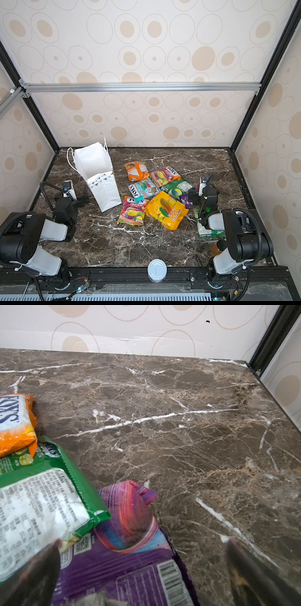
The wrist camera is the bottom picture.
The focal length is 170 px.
Horizontally, the purple packet located at (123,573) is offset from the gripper to the left.
